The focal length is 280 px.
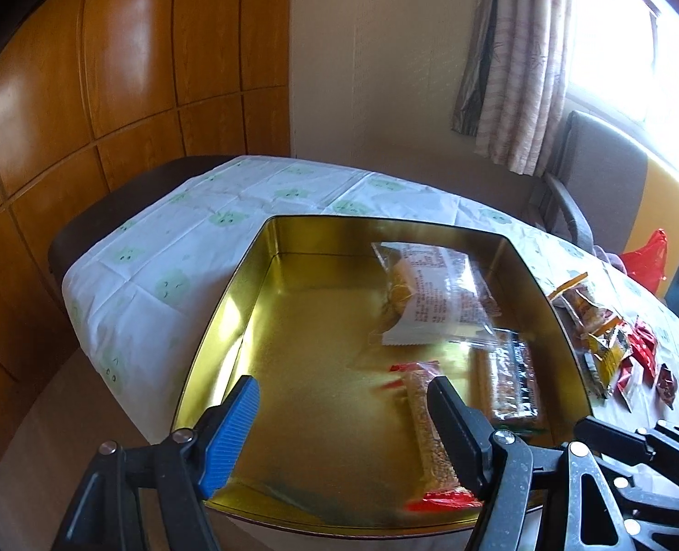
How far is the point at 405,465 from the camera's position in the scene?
0.16 m

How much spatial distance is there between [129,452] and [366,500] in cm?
14.9

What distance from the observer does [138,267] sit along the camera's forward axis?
1.047 ft

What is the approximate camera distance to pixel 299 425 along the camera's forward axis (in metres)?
0.18

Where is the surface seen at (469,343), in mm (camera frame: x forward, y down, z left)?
(206, 54, -106)

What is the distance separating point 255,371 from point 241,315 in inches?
2.09

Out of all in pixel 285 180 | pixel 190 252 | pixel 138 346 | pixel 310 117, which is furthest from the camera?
pixel 310 117

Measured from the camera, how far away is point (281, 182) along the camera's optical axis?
509 millimetres

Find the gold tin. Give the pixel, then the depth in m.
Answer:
[271, 276], 0.301 m

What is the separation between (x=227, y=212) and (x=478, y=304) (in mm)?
384

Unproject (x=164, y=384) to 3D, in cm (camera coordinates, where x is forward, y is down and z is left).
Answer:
(19.9, 9.2, 15.5)

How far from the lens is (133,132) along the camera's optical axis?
75.3 centimetres

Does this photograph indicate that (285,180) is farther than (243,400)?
Yes

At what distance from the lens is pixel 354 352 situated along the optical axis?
0.759ft

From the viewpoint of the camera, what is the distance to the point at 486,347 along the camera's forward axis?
206mm

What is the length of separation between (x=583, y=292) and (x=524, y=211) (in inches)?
44.26

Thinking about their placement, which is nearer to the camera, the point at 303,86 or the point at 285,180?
the point at 285,180

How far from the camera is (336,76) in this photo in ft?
4.16
